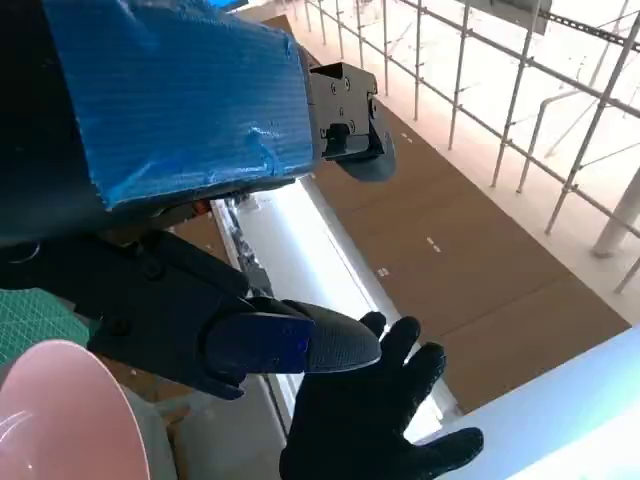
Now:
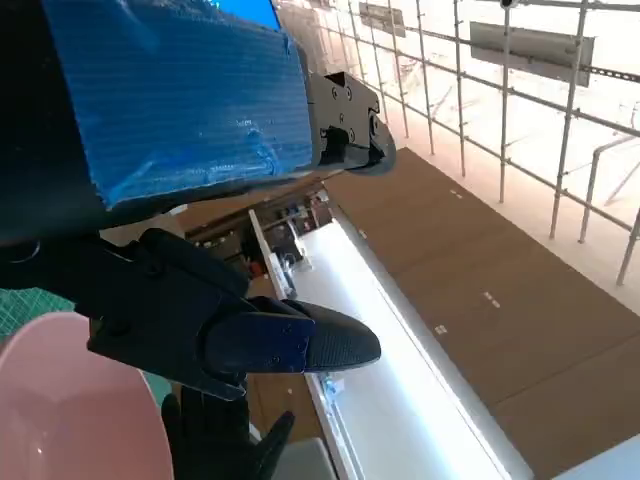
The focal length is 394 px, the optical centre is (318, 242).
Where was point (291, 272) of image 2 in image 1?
[236, 212]
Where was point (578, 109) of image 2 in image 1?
[532, 58]
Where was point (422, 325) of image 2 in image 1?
[365, 266]
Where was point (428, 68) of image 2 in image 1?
[388, 0]
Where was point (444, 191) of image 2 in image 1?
[396, 134]
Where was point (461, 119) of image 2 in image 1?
[418, 59]
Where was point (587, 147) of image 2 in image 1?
[535, 98]
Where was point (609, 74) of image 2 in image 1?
[565, 23]
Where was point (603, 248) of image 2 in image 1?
[538, 198]
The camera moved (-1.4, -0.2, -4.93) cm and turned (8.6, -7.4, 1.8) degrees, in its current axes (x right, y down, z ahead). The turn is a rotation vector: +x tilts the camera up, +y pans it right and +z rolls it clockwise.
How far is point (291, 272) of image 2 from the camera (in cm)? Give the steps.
In image 1: (236, 212)
Lens distortion: small
With the camera's turn undone = (236, 212) rotated by (-8.6, 7.4, -1.8) degrees = (288, 273)
Parallax in x = 288 − 291 = -3 px, too small to triangulate
Depth by eye ≈ 318.3 cm
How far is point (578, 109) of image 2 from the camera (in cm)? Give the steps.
In image 1: (532, 58)
Lens distortion: small
With the camera's turn undone = (532, 58) rotated by (-8.6, 7.4, -1.8) degrees = (582, 107)
Parallax in x = 582 − 578 = 4 px, too small to triangulate
Depth by eye ≈ 259.0 cm
